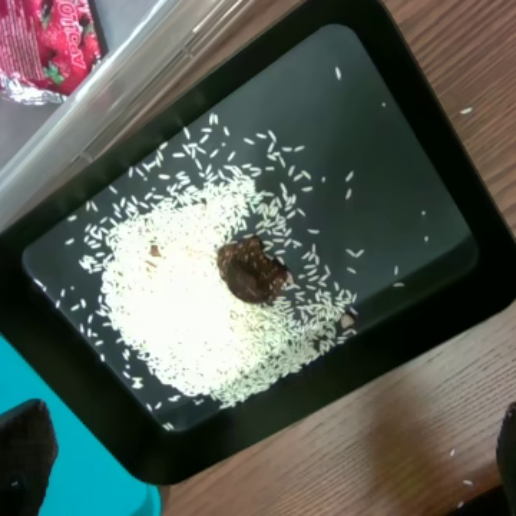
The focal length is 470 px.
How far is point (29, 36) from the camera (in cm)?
23.6
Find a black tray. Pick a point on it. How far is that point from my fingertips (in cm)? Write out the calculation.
Where the fingertips would meet: pixel (273, 427), depth ≈ 9.5 cm
Black tray: pixel (374, 123), depth ≈ 26.0 cm
Ahead = object depth − fingertip depth = 26.0 − 9.5 = 16.5 cm
Right of the fingertips ≈ 5.7 cm
Down from the fingertips ≈ -10.9 cm
Total distance = √(ahead² + right² + down²) = √(16.5² + 5.7² + (-10.9)²) = 20.6 cm
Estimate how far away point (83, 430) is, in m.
0.34
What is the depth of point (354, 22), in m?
0.24
